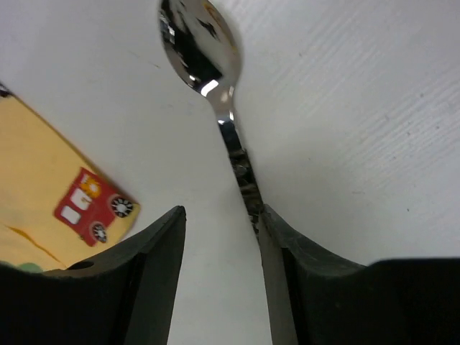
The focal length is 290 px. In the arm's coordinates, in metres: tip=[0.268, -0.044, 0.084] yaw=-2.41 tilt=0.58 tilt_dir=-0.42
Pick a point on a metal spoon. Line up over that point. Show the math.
Metal spoon: pixel (201, 49)
Spot straight below the gripper: (243, 177)
Error right in the image ≈ -0.024 m
Error up in the image ≈ 0.082 m
Image right, in the arm's axes = (cos(yaw), sin(yaw)) = (cos(-2.41), sin(-2.41)) = (-0.744, -0.668)
Image up, in the arm's axes = (-sin(yaw), cos(yaw)) = (0.668, -0.744)
Move = error right × image right + error up × image up = -0.024 × (-0.744, -0.668) + 0.082 × (0.668, -0.744) = (0.073, -0.045) m
Target = tip + move = (0.268, -0.044) + (0.073, -0.045) = (0.341, -0.089) m
Length of the move = √(0.073² + (-0.045)²) = 0.086 m
Lined up before the move (within 0.02 m)? 0.086 ≥ 0.02, so no
